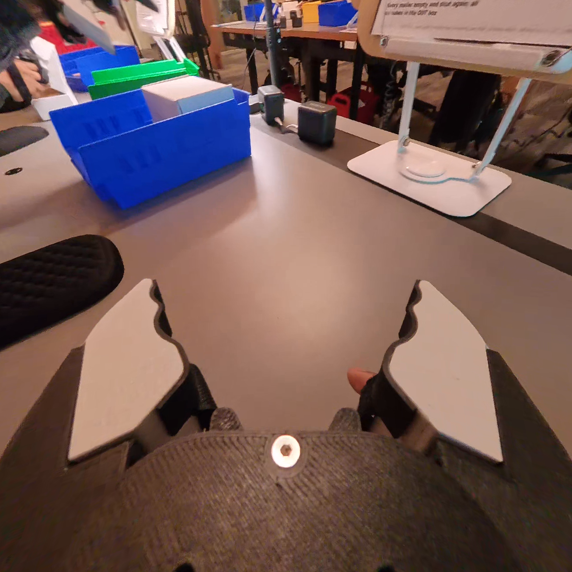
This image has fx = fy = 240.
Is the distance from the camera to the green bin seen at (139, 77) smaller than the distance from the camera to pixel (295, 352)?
No
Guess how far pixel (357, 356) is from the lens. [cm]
22.4 cm
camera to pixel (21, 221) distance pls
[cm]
39.3 cm
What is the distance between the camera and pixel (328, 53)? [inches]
66.6 in
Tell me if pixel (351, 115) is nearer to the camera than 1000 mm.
No
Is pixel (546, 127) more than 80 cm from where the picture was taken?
Yes
